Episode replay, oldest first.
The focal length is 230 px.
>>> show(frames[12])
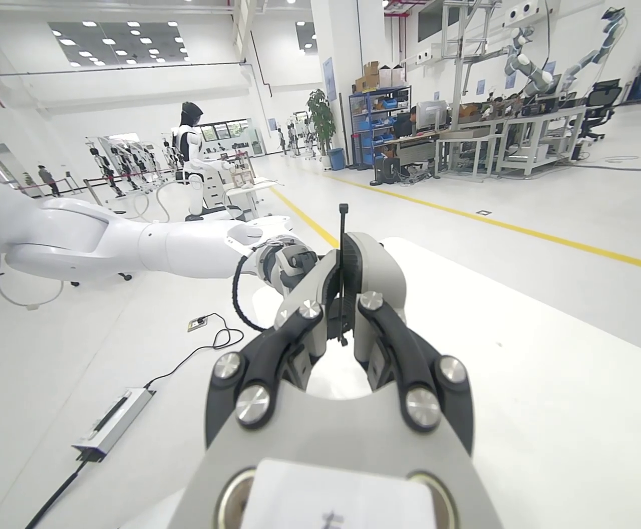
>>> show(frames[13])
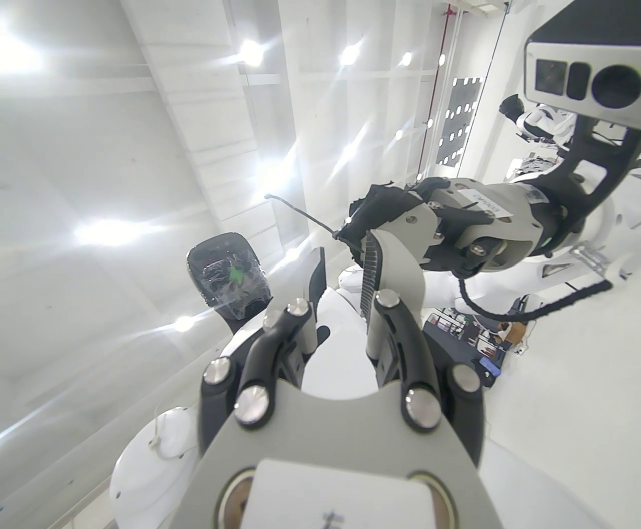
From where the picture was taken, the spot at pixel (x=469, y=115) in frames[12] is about 3.88m away.
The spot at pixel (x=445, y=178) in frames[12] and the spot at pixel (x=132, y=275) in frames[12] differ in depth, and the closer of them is the spot at pixel (x=132, y=275) in frames[12].
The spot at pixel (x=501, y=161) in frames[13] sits 6.77m from the camera.
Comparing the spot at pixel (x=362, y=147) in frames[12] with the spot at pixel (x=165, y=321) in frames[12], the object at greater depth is the spot at pixel (x=362, y=147) in frames[12].
